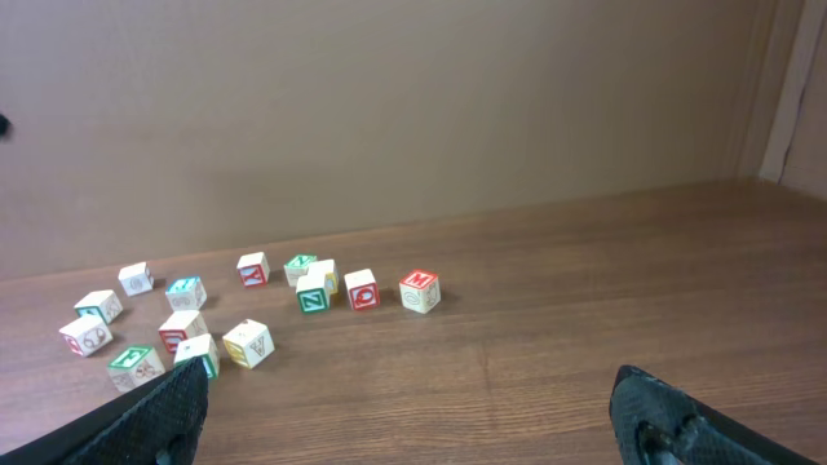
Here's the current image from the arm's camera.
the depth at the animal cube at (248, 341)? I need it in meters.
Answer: The camera is 0.381m from the animal cube at (248, 341).
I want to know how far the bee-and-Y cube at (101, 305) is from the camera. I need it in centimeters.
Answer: Approximately 48.5cm.
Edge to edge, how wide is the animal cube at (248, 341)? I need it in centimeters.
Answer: That'd be about 4.2cm.
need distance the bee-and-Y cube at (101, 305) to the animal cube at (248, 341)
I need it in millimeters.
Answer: Looks like 238mm.
